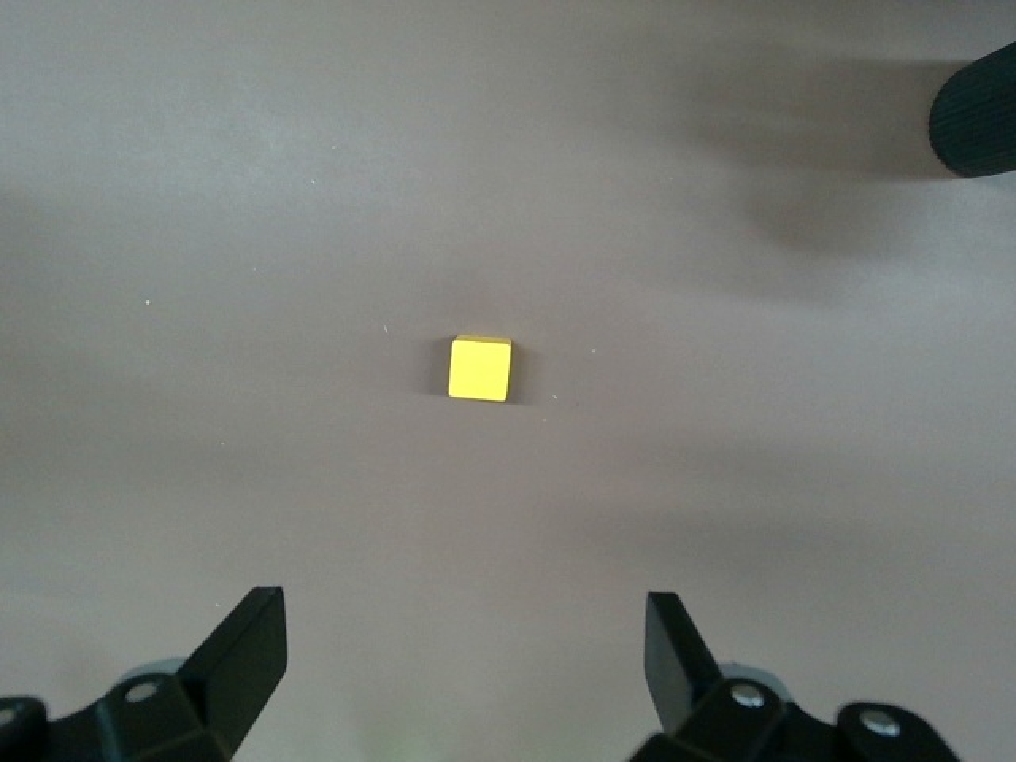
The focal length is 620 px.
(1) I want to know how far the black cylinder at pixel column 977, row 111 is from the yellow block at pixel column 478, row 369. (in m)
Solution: Roughly 0.438m.
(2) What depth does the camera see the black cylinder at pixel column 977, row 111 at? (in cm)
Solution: I'd say 46.9cm.
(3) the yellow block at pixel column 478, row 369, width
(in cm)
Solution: Close to 5.4cm.
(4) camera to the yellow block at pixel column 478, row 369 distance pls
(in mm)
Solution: The depth is 527mm.
